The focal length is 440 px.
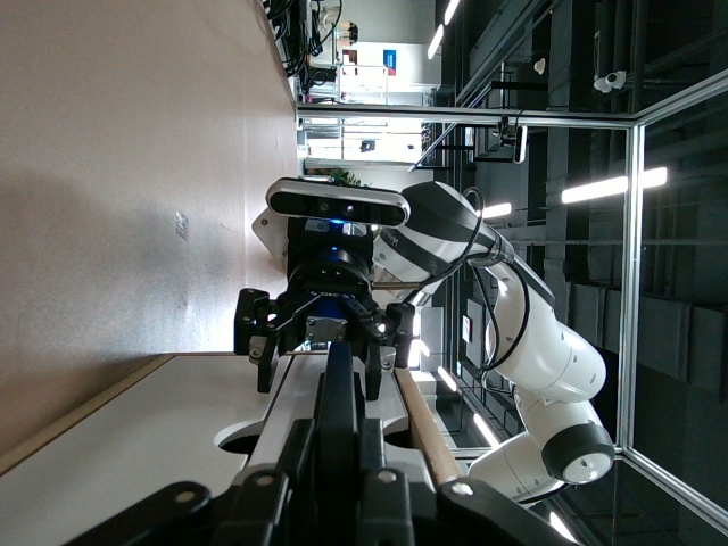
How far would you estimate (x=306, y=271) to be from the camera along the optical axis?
1.024ft

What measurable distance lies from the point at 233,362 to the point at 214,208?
0.816 ft

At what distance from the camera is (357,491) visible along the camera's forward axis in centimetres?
12.8

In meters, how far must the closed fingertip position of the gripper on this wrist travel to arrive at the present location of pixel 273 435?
0.073

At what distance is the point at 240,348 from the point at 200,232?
22.3cm

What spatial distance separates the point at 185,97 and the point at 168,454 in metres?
0.367

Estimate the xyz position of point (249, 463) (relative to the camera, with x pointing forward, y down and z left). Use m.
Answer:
(0.198, 0.084, 0.053)

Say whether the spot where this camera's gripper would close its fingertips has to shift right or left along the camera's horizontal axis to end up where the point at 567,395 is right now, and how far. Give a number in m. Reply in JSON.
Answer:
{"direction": "right", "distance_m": 0.269}

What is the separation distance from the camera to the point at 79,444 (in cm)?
22.3

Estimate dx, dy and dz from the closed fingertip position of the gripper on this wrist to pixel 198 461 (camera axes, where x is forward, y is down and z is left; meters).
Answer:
(0.039, 0.023, 0.068)

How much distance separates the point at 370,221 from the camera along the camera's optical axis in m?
0.304

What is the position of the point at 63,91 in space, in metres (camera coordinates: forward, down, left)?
(0.251, -0.107, 0.175)

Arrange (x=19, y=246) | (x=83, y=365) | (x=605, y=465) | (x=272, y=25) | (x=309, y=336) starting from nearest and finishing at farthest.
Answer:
(x=19, y=246) < (x=83, y=365) < (x=309, y=336) < (x=605, y=465) < (x=272, y=25)

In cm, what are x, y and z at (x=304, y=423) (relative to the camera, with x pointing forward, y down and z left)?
(15.7, 5.2, 2.3)

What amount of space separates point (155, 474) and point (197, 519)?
0.342 feet

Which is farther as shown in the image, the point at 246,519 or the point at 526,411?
the point at 526,411

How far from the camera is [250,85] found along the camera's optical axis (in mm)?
754

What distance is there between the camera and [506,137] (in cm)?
146.9

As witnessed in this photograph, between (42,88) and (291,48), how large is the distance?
1025mm

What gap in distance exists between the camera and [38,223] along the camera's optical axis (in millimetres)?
230

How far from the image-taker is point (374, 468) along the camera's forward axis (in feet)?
0.413

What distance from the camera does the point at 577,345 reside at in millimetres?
564

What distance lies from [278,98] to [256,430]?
0.990 metres

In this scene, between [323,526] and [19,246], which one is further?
[19,246]

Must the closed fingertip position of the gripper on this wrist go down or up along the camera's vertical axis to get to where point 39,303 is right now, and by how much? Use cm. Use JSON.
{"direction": "up", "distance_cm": 4.9}

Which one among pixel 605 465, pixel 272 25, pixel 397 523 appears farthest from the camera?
pixel 272 25
